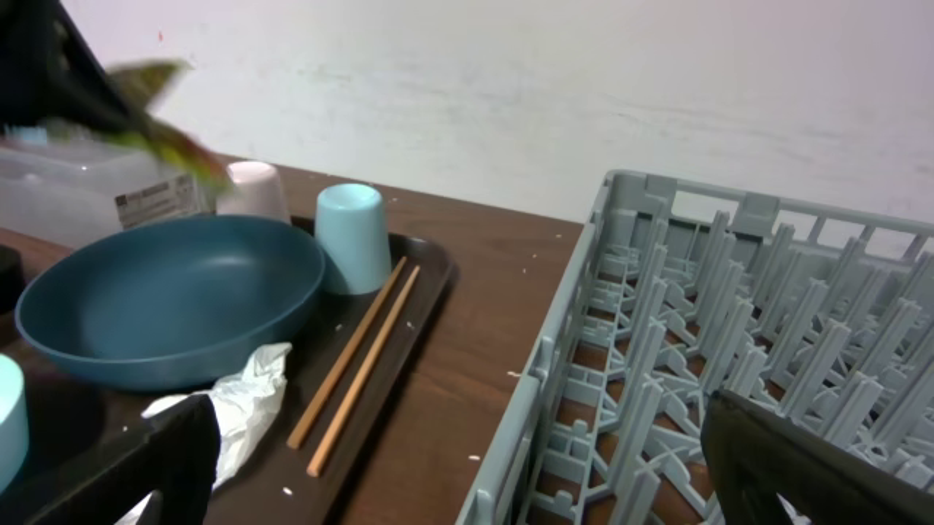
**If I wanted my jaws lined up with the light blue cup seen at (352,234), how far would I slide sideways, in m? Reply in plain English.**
The lateral offset of the light blue cup seen at (352,234) from the gripper fingertips is 0.097 m to the left.

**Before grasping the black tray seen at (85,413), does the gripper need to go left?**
yes

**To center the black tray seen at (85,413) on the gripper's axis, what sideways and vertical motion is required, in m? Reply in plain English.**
To line the gripper up with the black tray seen at (85,413) in its own frame, it should move 0.239 m to the left and 0.140 m down.

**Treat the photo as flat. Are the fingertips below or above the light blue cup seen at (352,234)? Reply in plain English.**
The fingertips appear below the light blue cup seen at (352,234) in the photo.

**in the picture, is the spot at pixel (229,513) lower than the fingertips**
Yes.

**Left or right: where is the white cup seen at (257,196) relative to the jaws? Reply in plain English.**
Relative to the end effector, the white cup seen at (257,196) falls on the left.

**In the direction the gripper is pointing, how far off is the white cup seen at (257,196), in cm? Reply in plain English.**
Counting only the direction the gripper points, the white cup seen at (257,196) is ahead of the jaw tips by 35.6 cm.

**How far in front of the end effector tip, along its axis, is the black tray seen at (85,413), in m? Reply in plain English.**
In the pointing direction, the distance still to close between the jaws and the black tray seen at (85,413) is 0.155 m.

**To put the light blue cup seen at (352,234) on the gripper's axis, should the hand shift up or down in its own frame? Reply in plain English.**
In the end effector's frame, the vertical direction toward the light blue cup seen at (352,234) is down.

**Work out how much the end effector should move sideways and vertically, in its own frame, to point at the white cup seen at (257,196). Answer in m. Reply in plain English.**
In gripper coordinates, pointing the fingers straight at the white cup seen at (257,196) calls for a shift of 0.195 m to the left and 0.058 m down.

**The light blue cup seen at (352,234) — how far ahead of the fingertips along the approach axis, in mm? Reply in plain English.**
In the pointing direction, the distance still to close between the jaws and the light blue cup seen at (352,234) is 307 mm.

